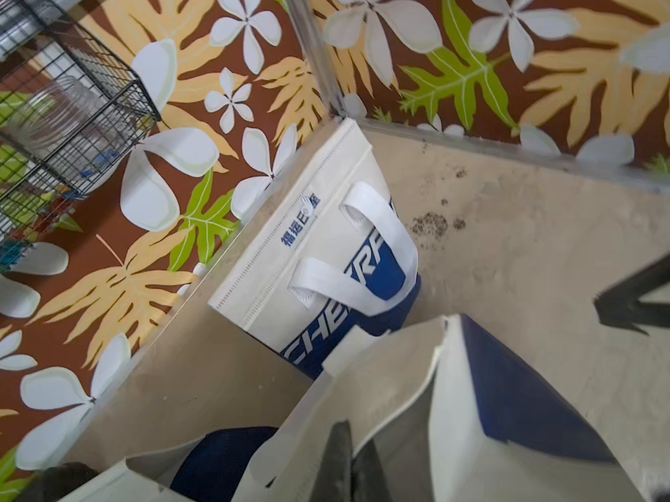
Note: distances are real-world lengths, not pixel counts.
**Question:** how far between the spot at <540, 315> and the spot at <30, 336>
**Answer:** It comes to 69.4 cm.

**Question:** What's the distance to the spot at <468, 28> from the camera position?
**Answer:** I'd say 49.0 cm.

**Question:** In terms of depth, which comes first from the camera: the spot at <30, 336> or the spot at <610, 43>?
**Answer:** Pretty sure it's the spot at <610, 43>.

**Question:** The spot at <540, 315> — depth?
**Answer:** Maybe 40.2 cm.

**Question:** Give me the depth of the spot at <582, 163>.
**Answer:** It's roughly 53.0 cm from the lens.

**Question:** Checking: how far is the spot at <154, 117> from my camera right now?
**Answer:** It's about 38.7 cm away.

